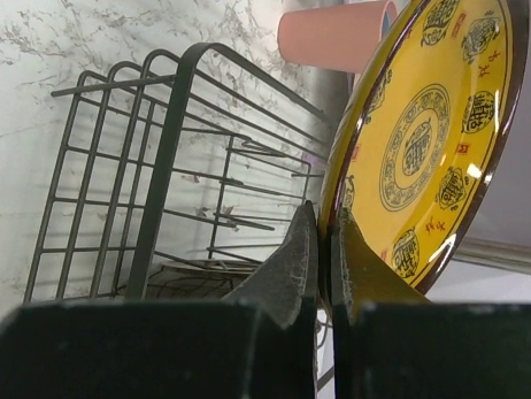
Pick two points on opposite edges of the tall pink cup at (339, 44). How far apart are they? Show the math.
Physical size: about 7.1 cm
Edge pixels: (335, 6), (342, 70)
Apparent size = sqrt((342 - 335)^2 + (70 - 6)^2) = 64 px
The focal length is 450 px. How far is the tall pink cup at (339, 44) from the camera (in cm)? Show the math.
Distance from the camera = focal length * physical size / apparent size = 450 * 7.1 / 64 = 49.9 cm
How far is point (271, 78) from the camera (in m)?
0.29
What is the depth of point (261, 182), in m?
0.52
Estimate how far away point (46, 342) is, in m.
0.03
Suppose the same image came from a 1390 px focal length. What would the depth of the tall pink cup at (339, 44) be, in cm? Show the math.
Distance from the camera = focal length * physical size / apparent size = 1390 * 7.1 / 64 = 154.2 cm
